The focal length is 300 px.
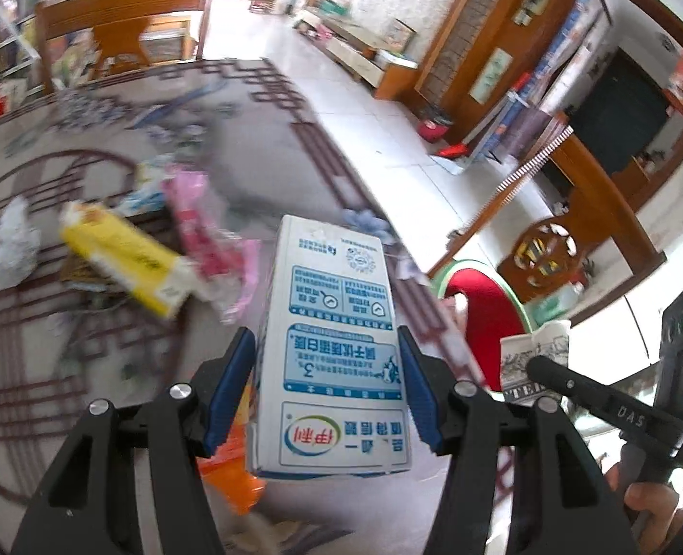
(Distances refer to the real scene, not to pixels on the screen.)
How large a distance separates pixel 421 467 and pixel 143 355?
260mm

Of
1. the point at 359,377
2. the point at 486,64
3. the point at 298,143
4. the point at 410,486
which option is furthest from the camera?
the point at 486,64

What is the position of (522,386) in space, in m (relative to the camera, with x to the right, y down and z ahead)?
(0.133, 0.082, 0.177)

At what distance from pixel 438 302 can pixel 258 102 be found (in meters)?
0.404

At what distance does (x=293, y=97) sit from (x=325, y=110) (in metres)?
1.649

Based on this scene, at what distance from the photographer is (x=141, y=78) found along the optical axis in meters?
0.362

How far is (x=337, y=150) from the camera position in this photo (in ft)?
1.308

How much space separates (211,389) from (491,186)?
2.499 metres

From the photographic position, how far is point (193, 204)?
230 mm

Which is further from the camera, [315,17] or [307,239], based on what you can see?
[315,17]

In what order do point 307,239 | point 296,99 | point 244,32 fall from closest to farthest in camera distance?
point 307,239, point 296,99, point 244,32

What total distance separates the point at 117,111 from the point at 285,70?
2.317 meters

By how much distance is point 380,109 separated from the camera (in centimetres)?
212.7

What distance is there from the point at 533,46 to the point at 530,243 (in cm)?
184.4

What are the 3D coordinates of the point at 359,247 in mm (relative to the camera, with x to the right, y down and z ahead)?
(9, -14, 139)

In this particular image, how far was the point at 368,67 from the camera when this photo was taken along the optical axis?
211.9 centimetres

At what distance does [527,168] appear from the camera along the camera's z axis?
519mm

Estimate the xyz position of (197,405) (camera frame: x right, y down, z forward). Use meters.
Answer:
(-0.040, 0.037, 0.071)

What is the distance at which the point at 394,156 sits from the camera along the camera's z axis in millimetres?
1808

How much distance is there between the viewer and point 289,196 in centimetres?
32.6

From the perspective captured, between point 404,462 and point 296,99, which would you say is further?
point 296,99

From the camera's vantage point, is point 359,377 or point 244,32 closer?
point 359,377

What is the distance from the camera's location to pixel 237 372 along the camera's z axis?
91mm
